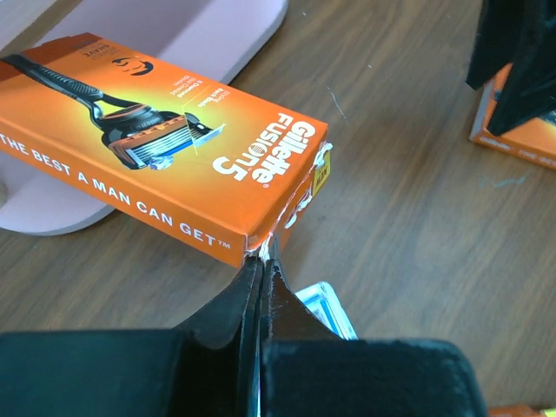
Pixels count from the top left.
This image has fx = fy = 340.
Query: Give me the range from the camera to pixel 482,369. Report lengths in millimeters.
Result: ~279 mm
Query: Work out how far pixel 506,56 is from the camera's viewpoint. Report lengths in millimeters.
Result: ~268 mm
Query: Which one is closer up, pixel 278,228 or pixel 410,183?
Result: pixel 278,228
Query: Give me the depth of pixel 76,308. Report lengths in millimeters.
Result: ~297 mm
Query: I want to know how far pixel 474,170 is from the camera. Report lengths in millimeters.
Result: ~326 mm
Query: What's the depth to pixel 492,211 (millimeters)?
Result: ~315 mm
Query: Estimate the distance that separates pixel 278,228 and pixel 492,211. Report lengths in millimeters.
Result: ~255 mm
